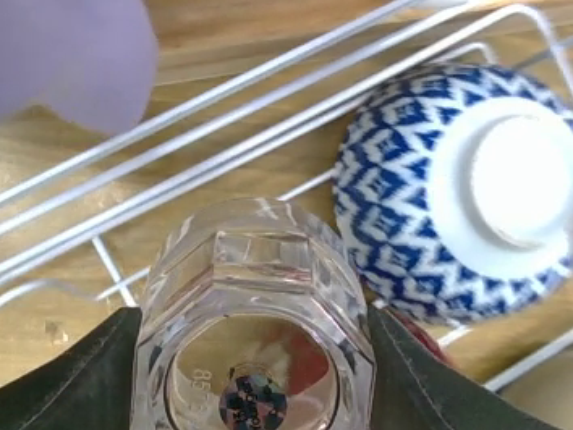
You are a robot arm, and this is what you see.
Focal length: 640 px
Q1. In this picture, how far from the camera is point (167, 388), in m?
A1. Depth: 0.124 m.

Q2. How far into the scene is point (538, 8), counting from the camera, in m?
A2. 0.259 m from the camera.

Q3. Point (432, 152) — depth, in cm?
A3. Depth: 23.5 cm.

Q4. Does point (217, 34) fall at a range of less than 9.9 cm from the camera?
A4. No

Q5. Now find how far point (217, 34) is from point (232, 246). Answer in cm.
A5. Around 11.6 cm, point to point.

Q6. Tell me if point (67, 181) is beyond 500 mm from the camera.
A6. No

